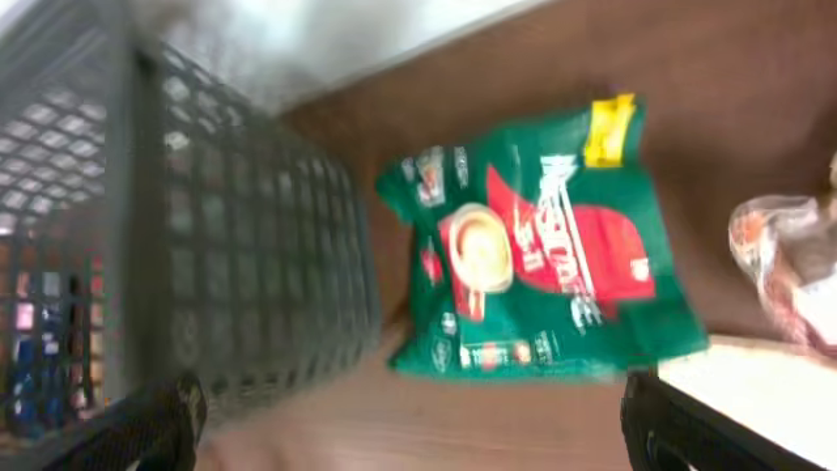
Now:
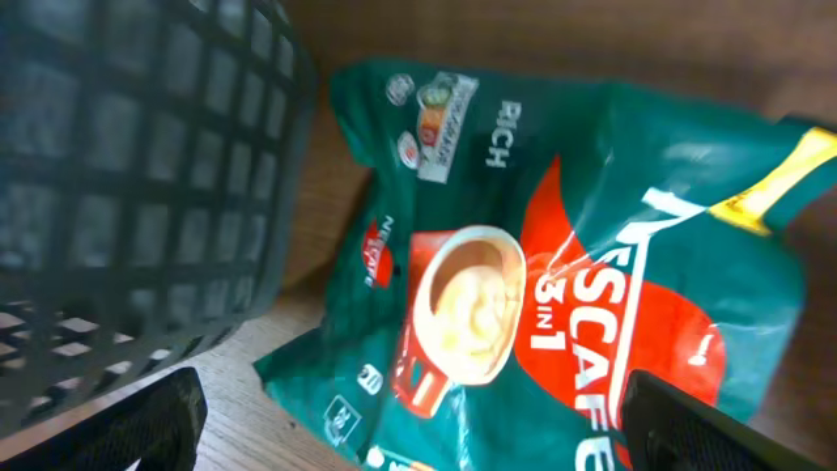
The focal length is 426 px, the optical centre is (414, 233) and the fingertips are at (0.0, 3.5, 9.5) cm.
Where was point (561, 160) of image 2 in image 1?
[492, 162]
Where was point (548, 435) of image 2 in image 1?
[551, 308]
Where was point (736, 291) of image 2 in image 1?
[624, 194]
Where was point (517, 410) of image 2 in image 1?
[529, 300]
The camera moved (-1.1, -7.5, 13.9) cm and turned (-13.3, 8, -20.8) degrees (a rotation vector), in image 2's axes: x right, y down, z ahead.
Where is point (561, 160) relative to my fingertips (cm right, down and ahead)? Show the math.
In image 1: (492, 162)
Lens distortion: small
Corrected for the turn = (492, 162) rotated by (13.3, -8, 20.8) degrees = (475, 83)
Disparity in x = 475 - 561 = -86 px
Pixels from centre = 475 - 414 = 61 px
Depth = (focal length · move right - pixels from centre · move ahead) / disparity = (426 · (-1.1) - 61 · 13.9) / (-86) = (-468.6 - 847.9) / (-86) = -1316.5 / (-86) = 15.3 cm
Right of the camera = (x - centre x) · depth / focal length = (561 - 414) · 15.3 / 426 = 5.3 cm
Down from the camera = (y - centre y) · depth / focal length = (160 - 233) · 15.3 / 426 = -2.6 cm
Offset = (right, down, depth) - fingertips = (5.3, -2.6, 15.3) - (0.0, 3.5, 9.5) = (5.3, -6.1, 5.8) cm
If I closed now, would that point be between the fingertips? no
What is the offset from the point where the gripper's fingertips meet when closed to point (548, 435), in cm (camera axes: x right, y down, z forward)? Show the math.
In image 1: (551, 308)
Lens distortion: small
Corrected for the turn = (551, 308) rotated by (13.3, -8, 20.8) degrees = (470, 240)
Disparity in y = 240 - 435 = -195 px
Pixels from centre = 240 - 233 = 7 px
Depth = (focal length · move down - pixels from centre · move ahead) / disparity = (426 · (-7.5) - 7 · 13.9) / (-195) = (-3195 - 97.3) / (-195) = -3292.3 / (-195) = 16.9 cm
Right of the camera = (x - centre x) · depth / focal length = (548 - 414) · 16.9 / 426 = 5.3 cm
Down from the camera = (y - centre y) · depth / focal length = (435 - 233) · 16.9 / 426 = 8.0 cm
Offset = (right, down, depth) - fingertips = (5.3, 8.0, 16.9) - (0.0, 3.5, 9.5) = (5.3, 4.5, 7.4) cm
If I closed now, would that point be between the fingertips? no
